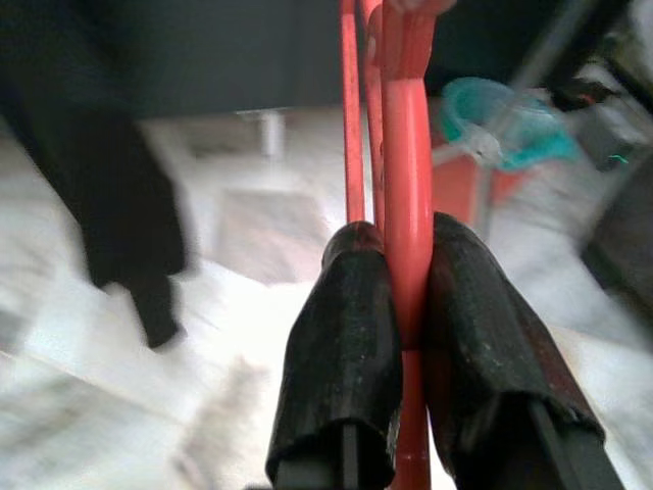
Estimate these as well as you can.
[request] Which sits closer to the camera, the point at (287, 63) or the point at (414, 61), in this frame?
[reply] The point at (414, 61).
[request] Kindly provide the distance between the point at (207, 434) and the point at (287, 63).
[reply] 70.1cm.
[request] Judging by depth only, is the point at (407, 230) nearer to the viewer than the point at (615, 256)? Write 1 for yes and 0 for no.
[reply] 1
[request] The point at (363, 231) is how far from the point at (615, 256)?
[reply] 100.8cm.
[request] How far back from the lens is the point at (207, 434)?
[reply] 72.7cm.
[request] Between the point at (407, 230) and the point at (238, 113), how far is it?
[reply] 85.1cm.
[request] Which would the camera see as farther away: the point at (363, 231) or the point at (238, 113)?
[reply] The point at (238, 113).
